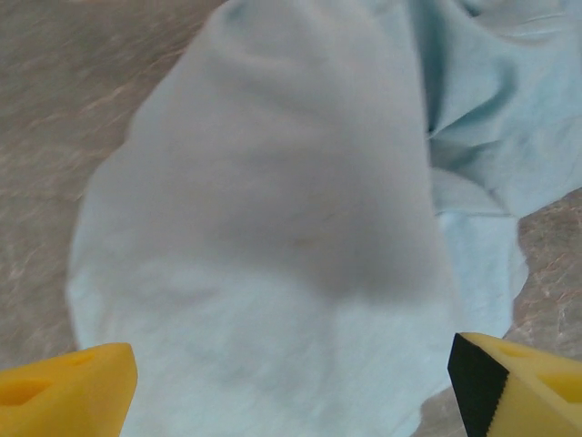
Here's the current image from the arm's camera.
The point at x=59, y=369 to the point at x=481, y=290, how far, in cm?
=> approx 17.9 centimeters
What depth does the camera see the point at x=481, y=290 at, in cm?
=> The point at x=481, y=290 sits about 17.8 centimeters away.
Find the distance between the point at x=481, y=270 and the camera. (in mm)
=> About 175 millimeters from the camera.
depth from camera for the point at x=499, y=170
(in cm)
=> Maybe 21.7 centimeters.
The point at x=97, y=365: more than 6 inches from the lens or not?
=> No
